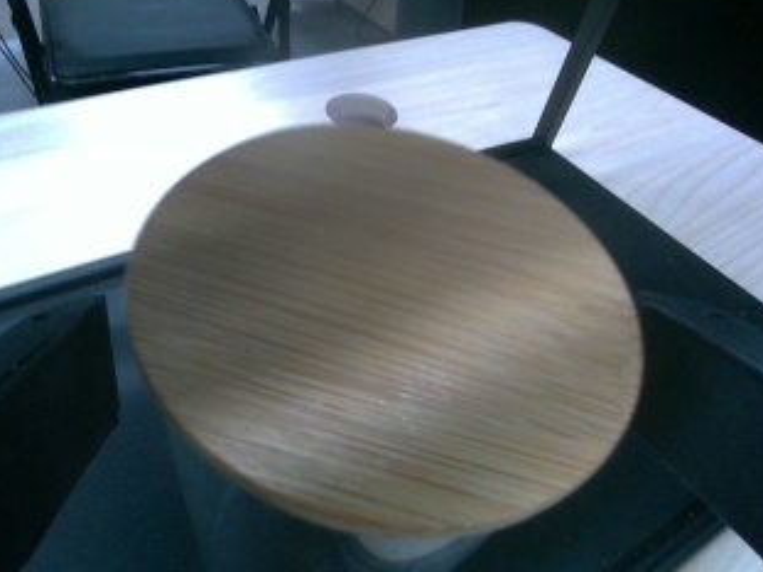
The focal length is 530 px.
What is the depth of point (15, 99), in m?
1.55
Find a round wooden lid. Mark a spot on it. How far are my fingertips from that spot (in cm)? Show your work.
Where the fingertips would meet: pixel (359, 313), depth ≈ 11.4 cm
Round wooden lid: pixel (383, 327), depth ≈ 6.5 cm
Forward = object depth − fingertip depth = 6.5 − 11.4 = -4.9 cm
Right of the fingertips ≈ -0.1 cm
Down from the fingertips ≈ -0.1 cm
Straight-line distance = √(forward² + right² + down²) = √((-4.9)² + (-0.1)² + (-0.1)²) = 4.9 cm
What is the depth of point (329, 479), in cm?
5.3
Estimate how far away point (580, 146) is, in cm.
35.8
